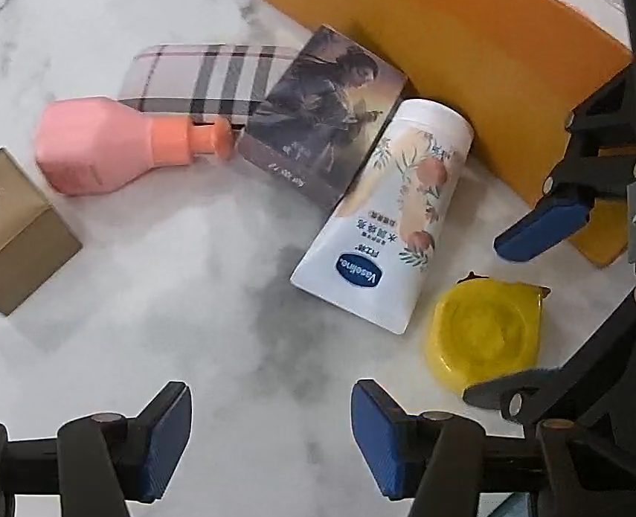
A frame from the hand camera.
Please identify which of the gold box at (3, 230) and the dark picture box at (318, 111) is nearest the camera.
It's the gold box.
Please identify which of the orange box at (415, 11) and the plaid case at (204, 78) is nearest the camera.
It's the orange box.
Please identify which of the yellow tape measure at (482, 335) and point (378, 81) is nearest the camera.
It's the yellow tape measure at (482, 335).
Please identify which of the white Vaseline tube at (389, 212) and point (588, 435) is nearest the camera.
It's point (588, 435).
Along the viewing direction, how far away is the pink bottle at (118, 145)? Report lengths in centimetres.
Around 26.1 centimetres.
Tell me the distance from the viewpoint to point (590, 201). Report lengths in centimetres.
The depth is 18.6 centimetres.
